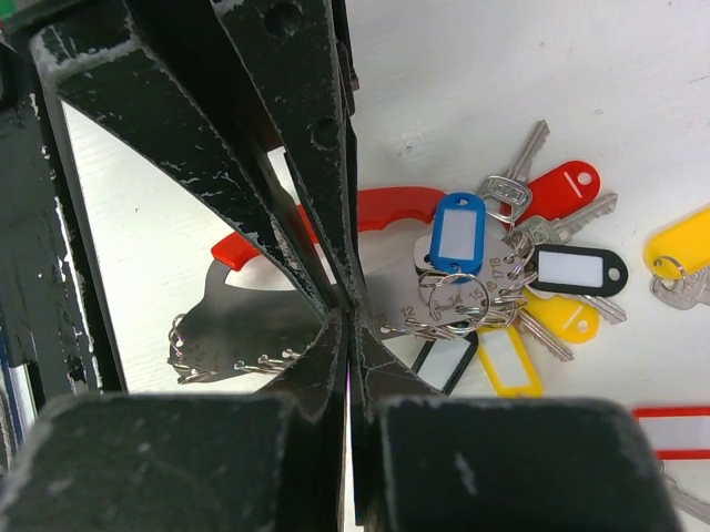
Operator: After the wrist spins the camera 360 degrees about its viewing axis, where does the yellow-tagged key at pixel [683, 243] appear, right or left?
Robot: Right
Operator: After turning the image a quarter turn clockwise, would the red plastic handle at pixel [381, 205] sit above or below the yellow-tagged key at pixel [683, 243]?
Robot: Above
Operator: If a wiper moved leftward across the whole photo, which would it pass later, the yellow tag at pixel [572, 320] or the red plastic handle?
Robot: The red plastic handle
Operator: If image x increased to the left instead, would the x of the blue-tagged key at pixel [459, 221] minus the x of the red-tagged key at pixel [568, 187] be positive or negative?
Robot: Positive
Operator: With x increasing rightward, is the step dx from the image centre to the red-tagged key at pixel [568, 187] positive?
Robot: Yes
